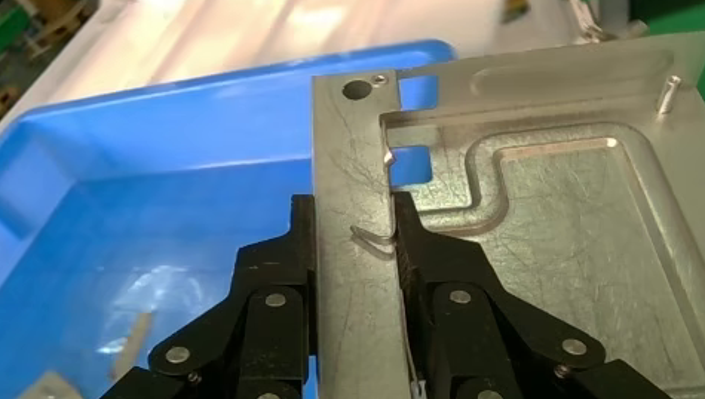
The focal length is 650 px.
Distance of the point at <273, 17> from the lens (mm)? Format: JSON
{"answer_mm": 610}
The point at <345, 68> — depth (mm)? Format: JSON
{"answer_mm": 375}
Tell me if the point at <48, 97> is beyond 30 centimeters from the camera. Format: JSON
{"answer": true}
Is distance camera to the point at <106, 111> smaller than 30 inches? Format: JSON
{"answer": true}
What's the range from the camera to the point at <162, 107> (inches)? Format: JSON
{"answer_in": 17.5}
